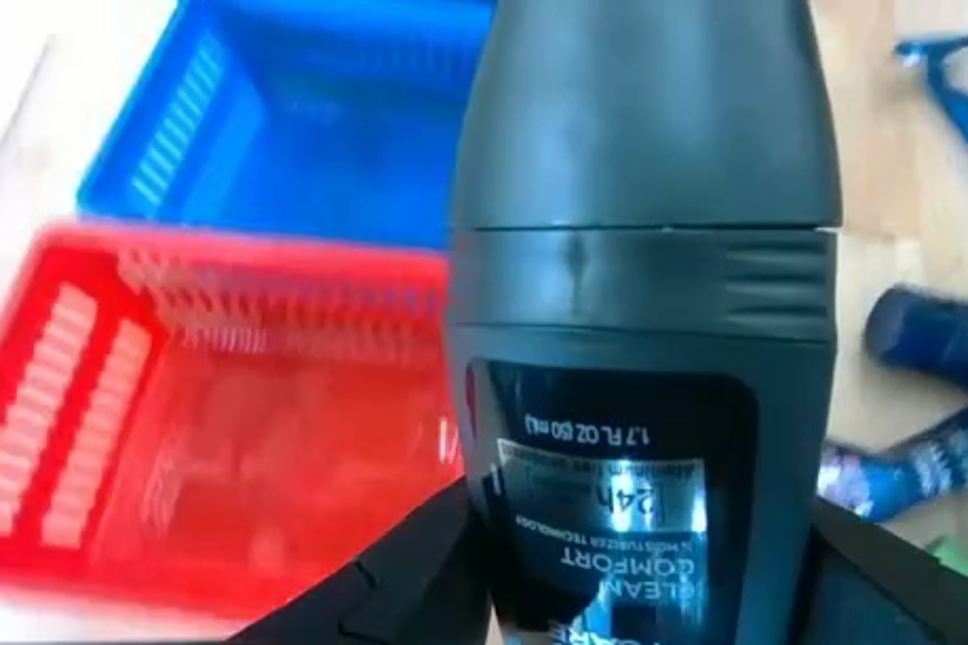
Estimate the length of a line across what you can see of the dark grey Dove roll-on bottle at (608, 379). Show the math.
Physical span: about 4.1 cm
Endpoints: (456, 379), (831, 379)
Apparent span = 831 - 456 = 375 px
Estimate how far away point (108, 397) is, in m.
0.238
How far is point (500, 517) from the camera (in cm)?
8.2
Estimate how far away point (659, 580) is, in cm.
7.5
